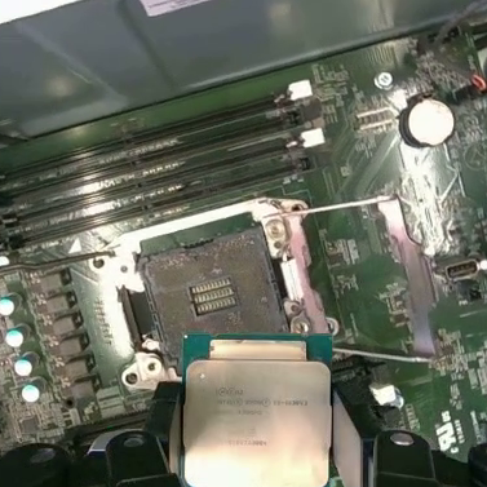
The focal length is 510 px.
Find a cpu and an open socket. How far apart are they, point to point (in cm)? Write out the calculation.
Cpu: at (255, 399), depth ≈ 14.9 cm
Open socket: at (209, 296), depth ≈ 23.4 cm
Difference across the image ≈ 2.2 cm
Depth difference = 23.4 - 14.9 = 8.5 cm
Distance = √(difference across the image² + depth difference²) = √(2.2² + 8.5²) = 8.8 cm
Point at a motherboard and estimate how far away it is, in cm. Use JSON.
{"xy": [435, 278], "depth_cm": 23.4}
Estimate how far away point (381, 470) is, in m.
0.100
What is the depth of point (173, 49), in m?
0.163
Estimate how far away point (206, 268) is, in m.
0.233
